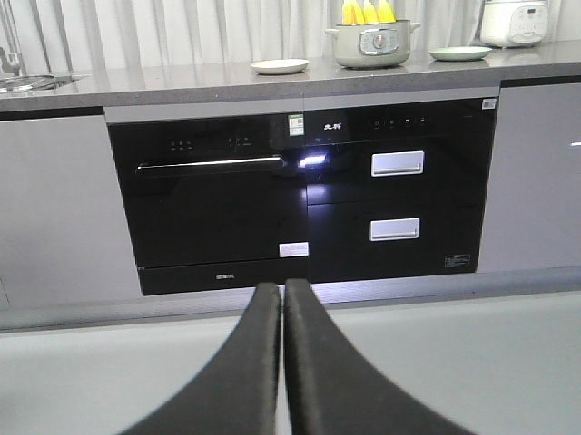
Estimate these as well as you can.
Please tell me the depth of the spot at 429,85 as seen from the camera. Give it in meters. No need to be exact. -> It's about 1.33 m away.
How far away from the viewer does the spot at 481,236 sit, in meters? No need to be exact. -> 1.55 m or so.
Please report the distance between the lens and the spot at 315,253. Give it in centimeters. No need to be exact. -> 155 cm from the camera.
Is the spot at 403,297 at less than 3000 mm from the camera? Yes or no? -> Yes.
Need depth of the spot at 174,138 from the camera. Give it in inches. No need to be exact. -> Somewhere near 54 in.
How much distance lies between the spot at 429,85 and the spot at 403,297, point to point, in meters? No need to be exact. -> Just about 0.76 m.
